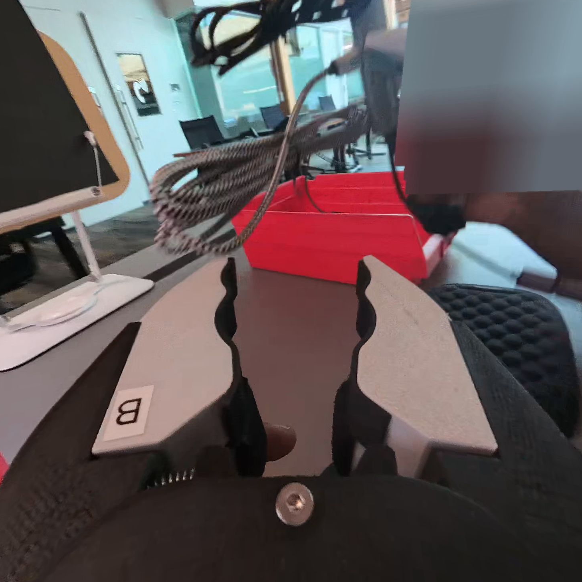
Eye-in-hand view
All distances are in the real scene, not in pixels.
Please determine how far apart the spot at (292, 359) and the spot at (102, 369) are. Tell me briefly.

I get 25 cm.

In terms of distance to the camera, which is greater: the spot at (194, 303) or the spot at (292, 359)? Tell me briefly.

Farther: the spot at (292, 359)

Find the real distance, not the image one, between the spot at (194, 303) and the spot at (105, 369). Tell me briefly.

I get 3 cm.

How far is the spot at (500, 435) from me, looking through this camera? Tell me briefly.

Around 6 cm.

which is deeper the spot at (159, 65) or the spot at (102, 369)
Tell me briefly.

The more distant is the spot at (159, 65).

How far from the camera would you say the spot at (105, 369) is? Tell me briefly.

Approximately 8 cm.

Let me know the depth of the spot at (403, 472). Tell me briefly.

I'd say 7 cm.

